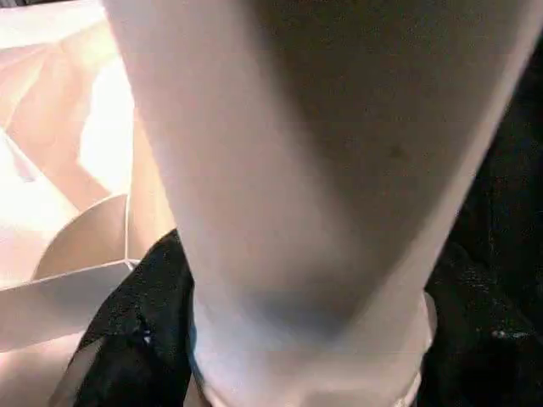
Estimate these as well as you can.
Query: How far from the camera would you say the spot at pixel x=322, y=387 is? Answer in a sentence.
Result: It's 2.8 inches away.
Query: depth of the spot at pixel x=144, y=350
Answer in a sentence.
Result: The depth is 2.5 inches.
Query: how far the spot at pixel x=109, y=315 from the spot at pixel x=142, y=329
Tell me briefly.
Result: Straight line: 0.3 inches.
Query: For this image, determine the depth of the spot at pixel x=169, y=315. Answer in a sentence.
Result: The depth is 2.7 inches.
